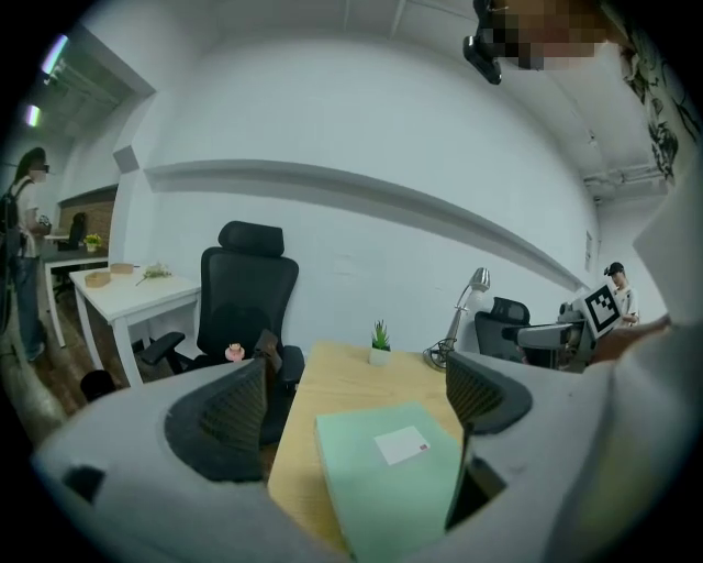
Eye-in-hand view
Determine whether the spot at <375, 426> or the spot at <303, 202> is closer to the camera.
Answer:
The spot at <375, 426>
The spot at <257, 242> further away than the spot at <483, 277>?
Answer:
Yes
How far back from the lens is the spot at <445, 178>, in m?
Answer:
0.768 m
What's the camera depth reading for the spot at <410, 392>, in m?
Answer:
0.405 m
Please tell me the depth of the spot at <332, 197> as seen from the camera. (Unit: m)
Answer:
0.869 m
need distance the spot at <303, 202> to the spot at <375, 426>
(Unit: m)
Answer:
0.983 m
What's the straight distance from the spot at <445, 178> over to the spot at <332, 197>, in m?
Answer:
0.640 m
